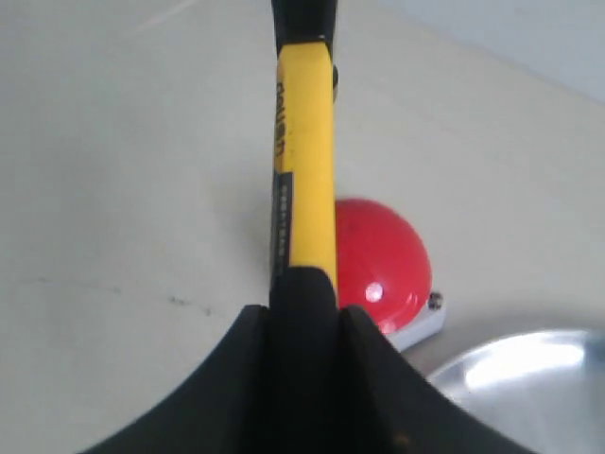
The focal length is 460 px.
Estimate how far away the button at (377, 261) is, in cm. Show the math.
True span ≈ 9.6 cm
Opposite edges: (355, 197), (407, 348)
Apparent span = √((407 - 355)² + (348 - 197)²) = 160 px
Distance = focal length · true span / apparent span = 460 · 9.6 / 160 = 27.6 cm
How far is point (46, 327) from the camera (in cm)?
33.8
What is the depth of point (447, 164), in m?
0.374
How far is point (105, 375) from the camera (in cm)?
30.8
